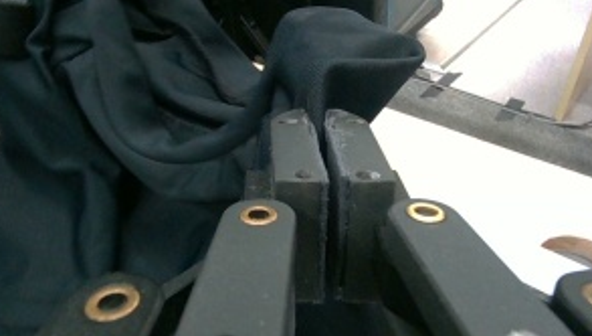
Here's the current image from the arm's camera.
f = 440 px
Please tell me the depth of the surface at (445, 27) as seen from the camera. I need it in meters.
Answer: 1.983 m.
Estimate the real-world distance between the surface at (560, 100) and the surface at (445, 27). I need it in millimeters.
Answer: 728 mm.
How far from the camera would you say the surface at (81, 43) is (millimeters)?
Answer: 184 mm.
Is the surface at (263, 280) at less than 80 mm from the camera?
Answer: Yep.
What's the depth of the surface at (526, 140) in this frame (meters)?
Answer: 1.375 m.
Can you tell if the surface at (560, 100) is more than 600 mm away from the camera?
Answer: Yep.
